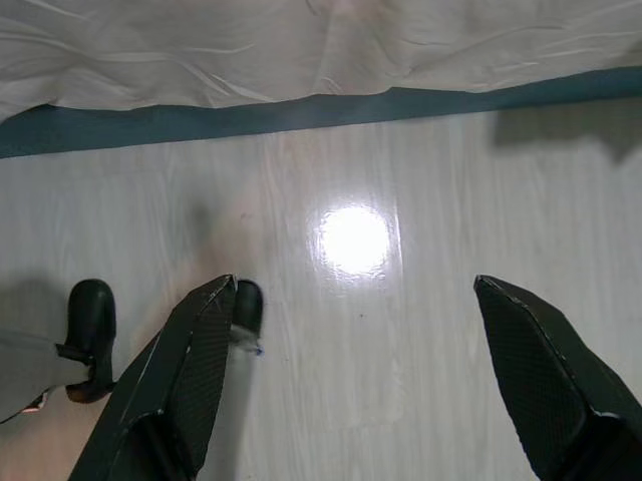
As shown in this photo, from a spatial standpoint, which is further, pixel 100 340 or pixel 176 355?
pixel 100 340

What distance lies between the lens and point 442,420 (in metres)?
0.696

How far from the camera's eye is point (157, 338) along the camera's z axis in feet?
0.267

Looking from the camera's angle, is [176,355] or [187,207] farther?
[187,207]

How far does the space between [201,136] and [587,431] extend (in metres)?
0.647

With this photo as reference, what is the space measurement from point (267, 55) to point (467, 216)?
0.447 metres

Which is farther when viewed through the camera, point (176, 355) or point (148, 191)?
point (148, 191)

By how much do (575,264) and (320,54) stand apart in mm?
581

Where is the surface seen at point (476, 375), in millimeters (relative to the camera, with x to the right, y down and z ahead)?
(268, 240, 697)

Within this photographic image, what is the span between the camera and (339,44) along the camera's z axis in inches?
15.16

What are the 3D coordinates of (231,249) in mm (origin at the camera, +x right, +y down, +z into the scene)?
(-145, 22, 660)

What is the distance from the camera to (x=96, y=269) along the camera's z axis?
0.637 meters

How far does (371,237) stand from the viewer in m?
0.678

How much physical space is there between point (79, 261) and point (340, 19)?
0.536m

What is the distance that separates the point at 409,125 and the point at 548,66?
233mm

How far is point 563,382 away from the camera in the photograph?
2.86 inches

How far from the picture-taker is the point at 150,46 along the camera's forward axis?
366mm

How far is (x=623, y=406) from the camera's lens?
6.6 cm

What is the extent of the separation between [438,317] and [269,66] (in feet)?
1.598

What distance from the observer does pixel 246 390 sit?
0.674 metres

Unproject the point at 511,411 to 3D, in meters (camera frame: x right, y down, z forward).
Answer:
(0.044, 0.041, 0.094)
